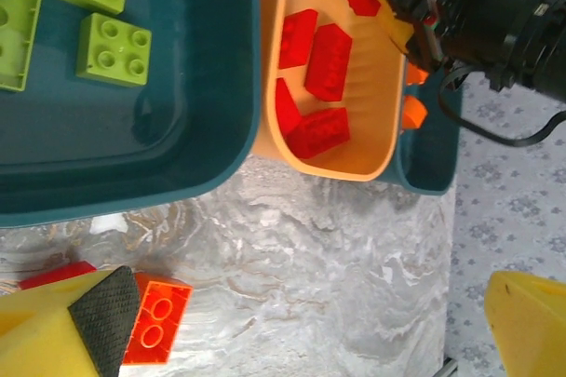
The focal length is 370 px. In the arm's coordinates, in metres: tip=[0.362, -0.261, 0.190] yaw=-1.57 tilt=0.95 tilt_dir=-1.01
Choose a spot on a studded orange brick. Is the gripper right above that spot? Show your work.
Studded orange brick: pixel (154, 330)
Going straight down, the gripper lands at: (77, 217)
Error right in the image ≈ 0.035 m
Error up in the image ≈ -0.071 m
Image right, in the arm's axes = (cos(yaw), sin(yaw)) = (cos(-1.57), sin(-1.57)) = (0.001, -1.000)
Image up, in the arm's axes = (-sin(yaw), cos(yaw)) = (1.000, 0.001)
Move = error right × image right + error up × image up = 0.035 × (0.001, -1.000) + (-0.071) × (1.000, 0.001) = (-0.071, -0.035) m
Goal = tip + move = (0.362, -0.261) + (-0.071, -0.035) = (0.291, -0.296) m
Length of the move = √((-0.071)² + (-0.035)²) = 0.079 m
Lined up (within 0.02 m)? 0.079 ≥ 0.02, so no
